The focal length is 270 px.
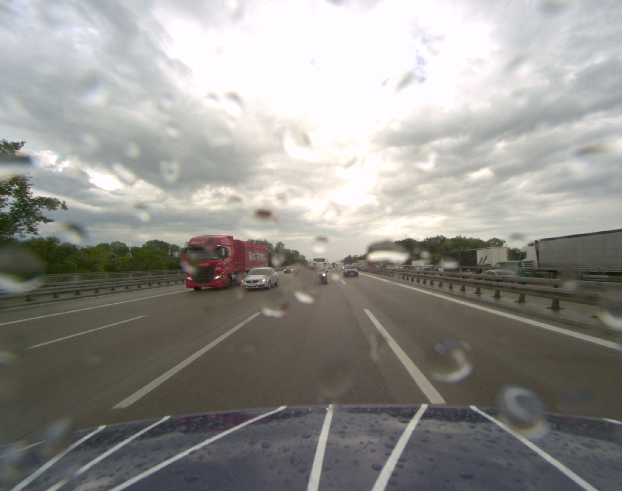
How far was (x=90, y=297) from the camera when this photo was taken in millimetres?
17499

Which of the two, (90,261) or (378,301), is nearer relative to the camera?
(378,301)

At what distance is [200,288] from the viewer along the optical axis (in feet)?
65.3

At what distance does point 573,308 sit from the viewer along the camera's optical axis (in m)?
6.11

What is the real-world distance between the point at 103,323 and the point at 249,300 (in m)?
5.73

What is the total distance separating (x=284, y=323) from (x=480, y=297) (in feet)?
27.4

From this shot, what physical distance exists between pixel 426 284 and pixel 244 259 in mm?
14641

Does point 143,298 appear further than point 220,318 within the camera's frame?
Yes

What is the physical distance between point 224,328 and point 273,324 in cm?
130

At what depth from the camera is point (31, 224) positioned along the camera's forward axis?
25.8 meters

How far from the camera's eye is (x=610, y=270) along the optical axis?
17.3 m

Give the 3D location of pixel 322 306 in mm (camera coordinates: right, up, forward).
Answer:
(473, -2427, 10696)

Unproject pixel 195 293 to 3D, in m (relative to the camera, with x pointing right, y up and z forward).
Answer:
(-7.29, -3.12, 17.93)

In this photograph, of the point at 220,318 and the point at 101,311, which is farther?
the point at 101,311

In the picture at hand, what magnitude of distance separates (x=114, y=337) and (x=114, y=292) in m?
15.4

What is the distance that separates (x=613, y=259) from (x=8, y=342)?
98.0ft

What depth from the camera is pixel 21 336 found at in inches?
302

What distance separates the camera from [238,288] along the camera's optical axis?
810 inches

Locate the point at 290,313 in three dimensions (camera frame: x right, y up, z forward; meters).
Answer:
(-0.70, -2.39, 9.61)

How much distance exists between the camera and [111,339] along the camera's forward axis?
6.93 metres

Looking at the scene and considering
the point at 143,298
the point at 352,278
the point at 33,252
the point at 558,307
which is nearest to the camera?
the point at 558,307

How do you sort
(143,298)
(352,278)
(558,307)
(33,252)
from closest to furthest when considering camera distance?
(558,307), (143,298), (352,278), (33,252)

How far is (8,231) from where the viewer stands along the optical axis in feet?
77.8
